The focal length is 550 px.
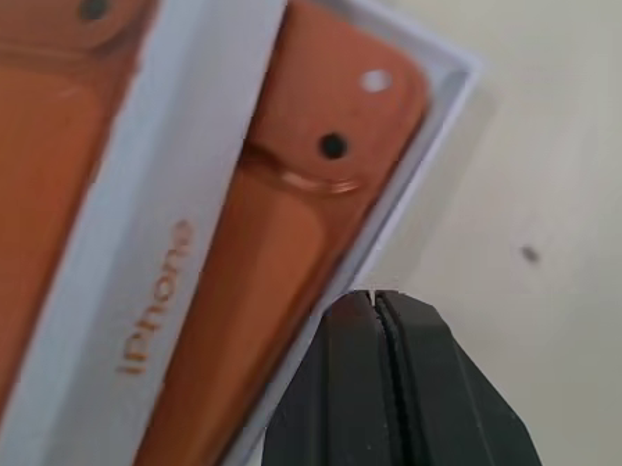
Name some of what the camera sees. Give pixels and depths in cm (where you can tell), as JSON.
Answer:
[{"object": "orange phone", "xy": [290, 201], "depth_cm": 11.1}, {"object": "white box", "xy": [444, 90]}]

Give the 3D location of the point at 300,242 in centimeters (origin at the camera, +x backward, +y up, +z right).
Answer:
(-11.0, -0.2, -0.2)

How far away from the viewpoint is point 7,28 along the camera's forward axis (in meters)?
0.101

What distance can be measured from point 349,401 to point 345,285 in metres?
0.049

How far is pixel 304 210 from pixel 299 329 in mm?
24

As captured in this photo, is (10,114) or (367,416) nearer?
(367,416)

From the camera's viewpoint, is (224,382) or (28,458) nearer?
(28,458)

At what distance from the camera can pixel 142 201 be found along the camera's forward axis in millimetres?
79

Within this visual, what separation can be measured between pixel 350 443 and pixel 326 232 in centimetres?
5.8

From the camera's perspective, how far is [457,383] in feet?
0.216

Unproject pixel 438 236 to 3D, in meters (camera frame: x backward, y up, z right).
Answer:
(-0.128, -0.001, 0.030)

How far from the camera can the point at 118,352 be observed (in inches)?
3.25

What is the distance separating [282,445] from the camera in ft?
0.205

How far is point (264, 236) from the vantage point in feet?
0.358

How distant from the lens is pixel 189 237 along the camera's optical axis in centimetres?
8.8

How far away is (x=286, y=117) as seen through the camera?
0.113 meters

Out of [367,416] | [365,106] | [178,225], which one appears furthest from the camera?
[365,106]

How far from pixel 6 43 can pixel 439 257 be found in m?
0.097
